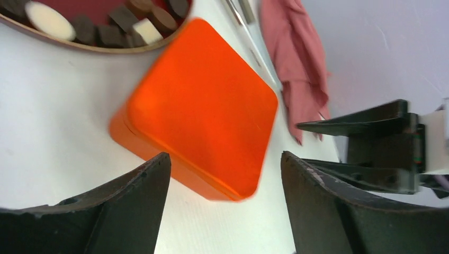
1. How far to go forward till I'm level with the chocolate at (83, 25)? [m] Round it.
0.16 m.
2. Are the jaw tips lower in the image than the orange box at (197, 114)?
Yes.
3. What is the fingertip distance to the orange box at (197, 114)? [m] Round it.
0.12 m.
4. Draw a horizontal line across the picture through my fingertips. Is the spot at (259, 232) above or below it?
Below.
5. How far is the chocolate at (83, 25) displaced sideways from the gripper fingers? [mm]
152 mm to the left.
